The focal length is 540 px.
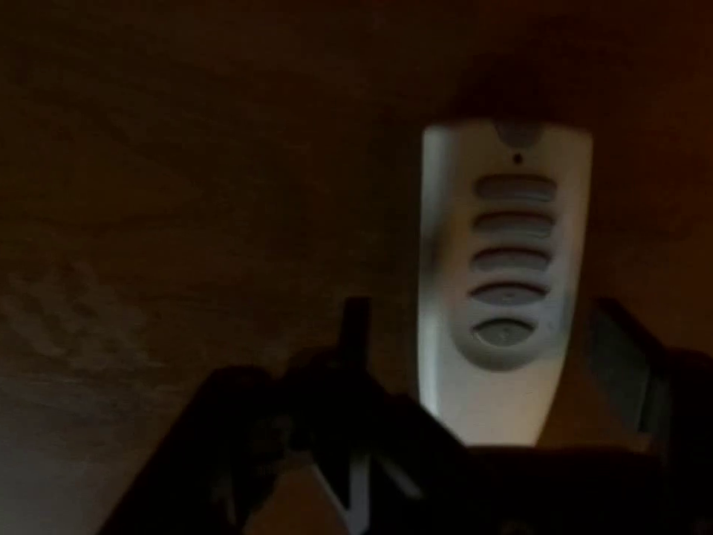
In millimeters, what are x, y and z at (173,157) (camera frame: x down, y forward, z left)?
(-35, 174, 58)

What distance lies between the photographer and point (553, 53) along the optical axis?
17.4 cm

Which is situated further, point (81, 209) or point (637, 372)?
point (81, 209)

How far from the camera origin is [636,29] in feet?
0.572

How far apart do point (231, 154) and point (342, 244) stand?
0.046 meters

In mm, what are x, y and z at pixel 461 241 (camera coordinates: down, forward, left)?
(-8, 170, -33)

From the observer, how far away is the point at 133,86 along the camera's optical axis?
0.169 m

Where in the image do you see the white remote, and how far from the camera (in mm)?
(503, 401), 184 mm

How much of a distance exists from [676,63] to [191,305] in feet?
0.595

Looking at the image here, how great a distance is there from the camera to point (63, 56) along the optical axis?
165 millimetres

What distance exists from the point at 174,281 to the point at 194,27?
0.080 metres

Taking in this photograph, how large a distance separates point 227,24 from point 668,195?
0.158 m

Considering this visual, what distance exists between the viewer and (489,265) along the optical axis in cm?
17.1

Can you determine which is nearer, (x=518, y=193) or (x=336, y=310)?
(x=518, y=193)

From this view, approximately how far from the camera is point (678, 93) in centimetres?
18.1

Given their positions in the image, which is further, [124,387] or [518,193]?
[124,387]

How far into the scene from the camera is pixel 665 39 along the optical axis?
0.176m

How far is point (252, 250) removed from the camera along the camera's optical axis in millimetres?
183
